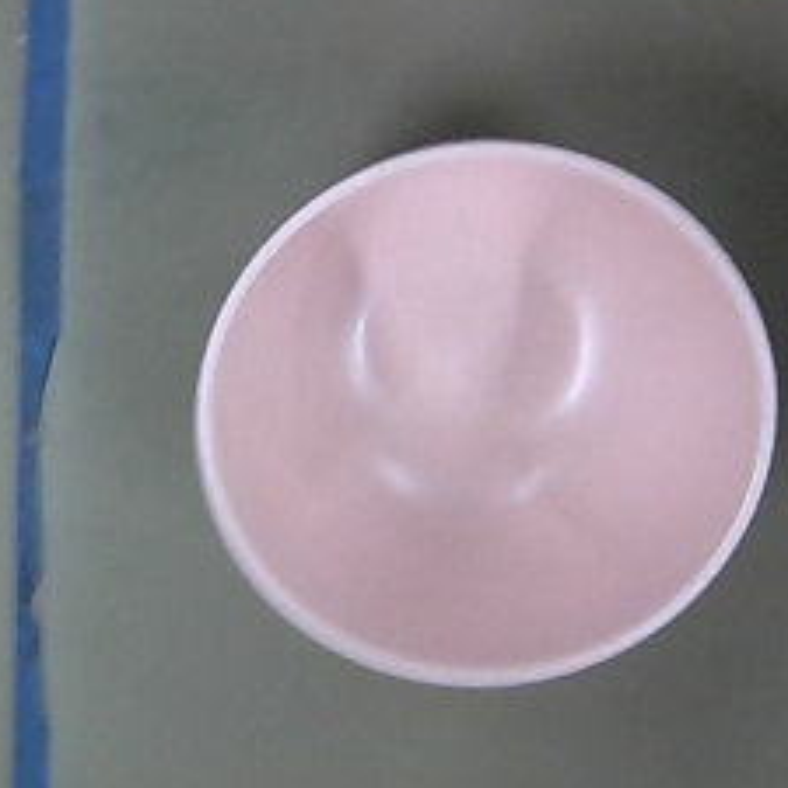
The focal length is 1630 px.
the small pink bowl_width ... 11.9 cm
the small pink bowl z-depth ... 39.0 cm
